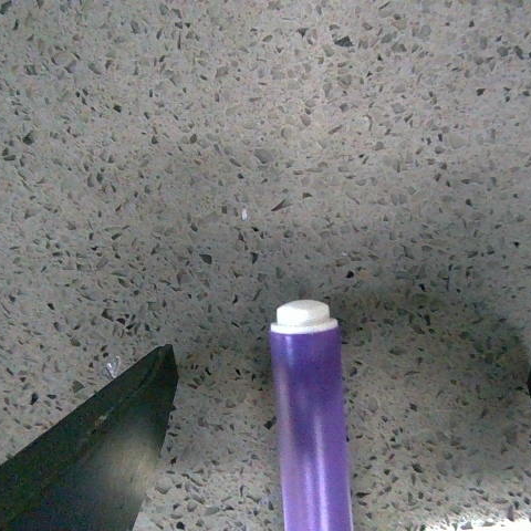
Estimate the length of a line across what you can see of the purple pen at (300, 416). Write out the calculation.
Real size ≈ 1.5 cm
Endpoints: (276, 418), (344, 414)
Size in the image = √((344 - 276)² + (418 - 414)²) = 68 px
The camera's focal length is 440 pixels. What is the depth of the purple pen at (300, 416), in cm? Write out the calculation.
Distance from the camera = focal length × real size / size in the image = 440 × 1.5 / 68 = 9.7 cm
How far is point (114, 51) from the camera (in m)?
0.107
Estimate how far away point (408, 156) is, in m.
0.105
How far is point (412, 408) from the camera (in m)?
0.104
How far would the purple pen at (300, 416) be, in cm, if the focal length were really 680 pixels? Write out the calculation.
Distance from the camera = focal length × real size / size in the image = 680 × 1.5 / 68 = 15.0 cm
